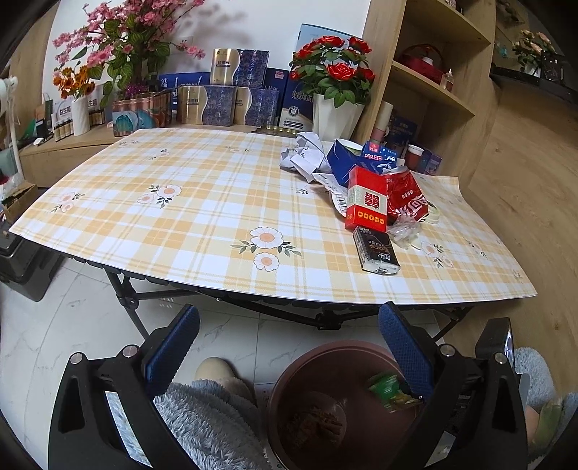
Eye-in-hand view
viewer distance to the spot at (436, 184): 68.6 cm
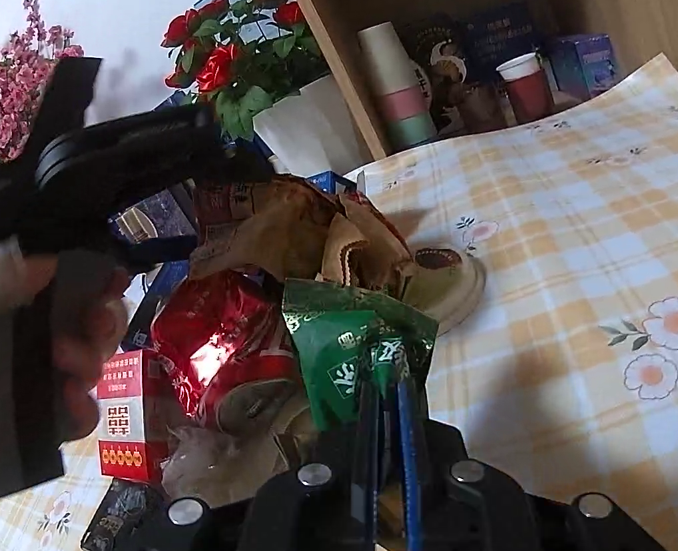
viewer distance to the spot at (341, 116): 59.4 cm
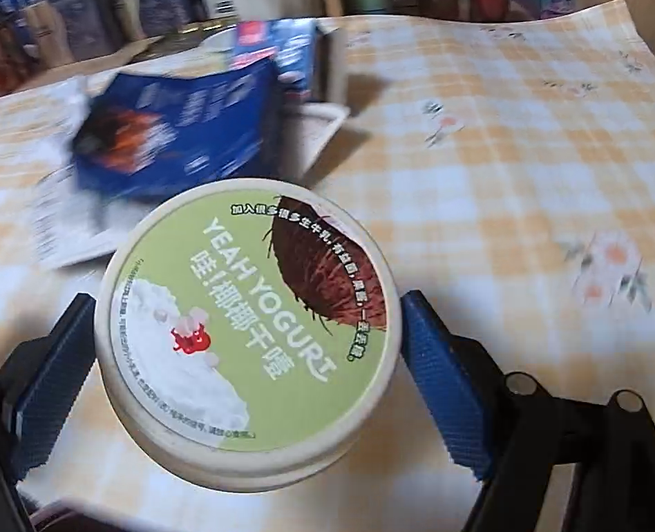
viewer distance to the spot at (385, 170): 30.3 cm
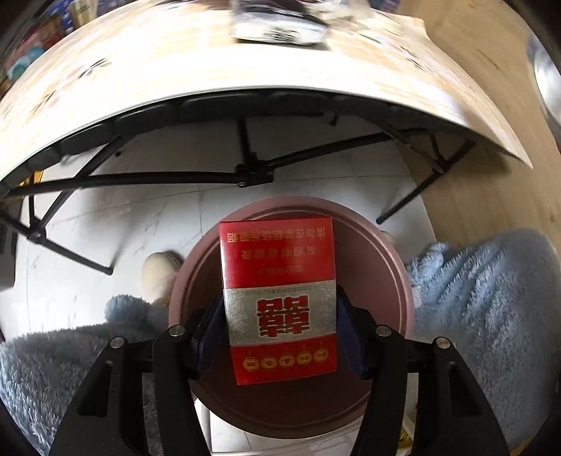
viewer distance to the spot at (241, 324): 9.4 cm
